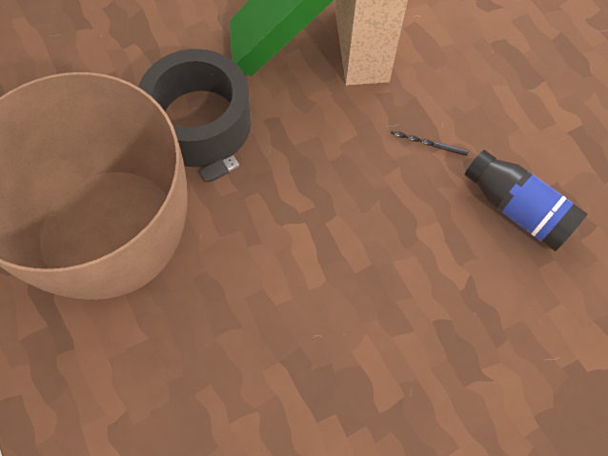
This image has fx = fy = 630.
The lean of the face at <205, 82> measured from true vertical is 0 degrees.
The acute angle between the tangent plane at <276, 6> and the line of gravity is 39 degrees.
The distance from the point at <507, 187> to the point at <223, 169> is 0.264 m.
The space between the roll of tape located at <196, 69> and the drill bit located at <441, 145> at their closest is 0.141 m.
